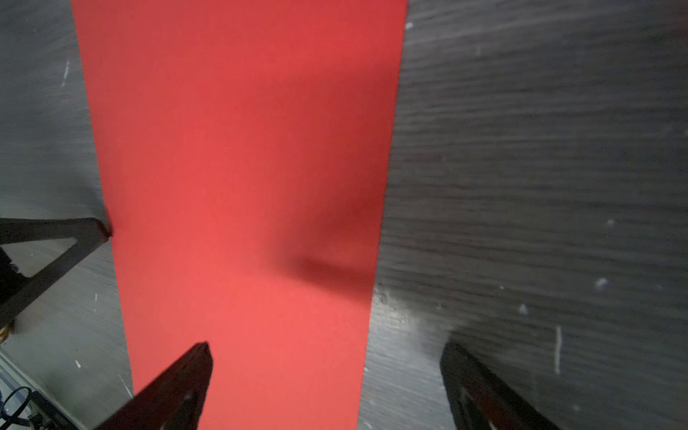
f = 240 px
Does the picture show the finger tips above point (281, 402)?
Yes.

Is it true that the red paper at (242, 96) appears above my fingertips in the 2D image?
Yes.

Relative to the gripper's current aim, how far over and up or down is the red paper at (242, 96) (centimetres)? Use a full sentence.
Along its own axes, the gripper should go toward the red paper by 4.2 cm left and 8.5 cm up.

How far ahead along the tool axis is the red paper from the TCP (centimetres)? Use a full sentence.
The fingertips would draw level with the red paper after a forward move of 5.9 cm.

